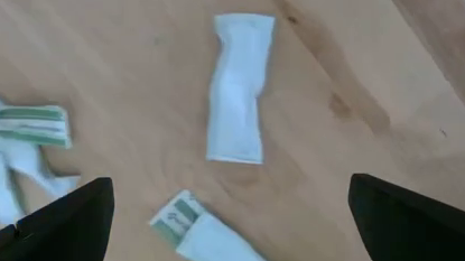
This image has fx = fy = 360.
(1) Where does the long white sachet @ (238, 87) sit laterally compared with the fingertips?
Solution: right by 1.3 centimetres
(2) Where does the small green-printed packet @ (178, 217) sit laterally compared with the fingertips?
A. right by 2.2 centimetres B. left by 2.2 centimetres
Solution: B
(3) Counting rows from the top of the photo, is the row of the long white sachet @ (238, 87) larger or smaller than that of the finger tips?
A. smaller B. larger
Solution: A
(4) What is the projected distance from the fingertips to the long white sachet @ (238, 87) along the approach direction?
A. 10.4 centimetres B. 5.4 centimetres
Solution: A
